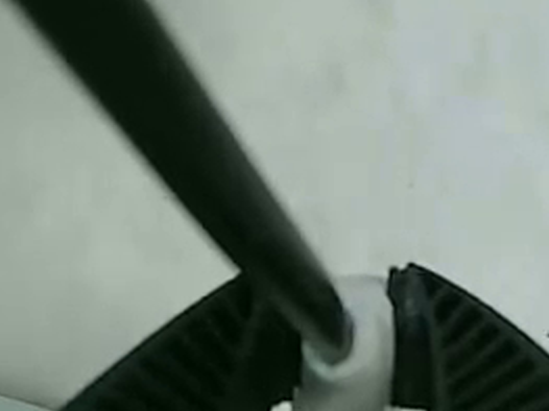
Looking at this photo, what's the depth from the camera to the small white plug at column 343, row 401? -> 0.122 m
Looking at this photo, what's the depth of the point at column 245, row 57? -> 0.208 m
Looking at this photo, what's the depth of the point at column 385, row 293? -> 0.128 m
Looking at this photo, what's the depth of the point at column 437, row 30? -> 0.200 m
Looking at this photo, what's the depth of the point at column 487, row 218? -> 0.209 m
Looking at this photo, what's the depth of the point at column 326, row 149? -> 0.211 m
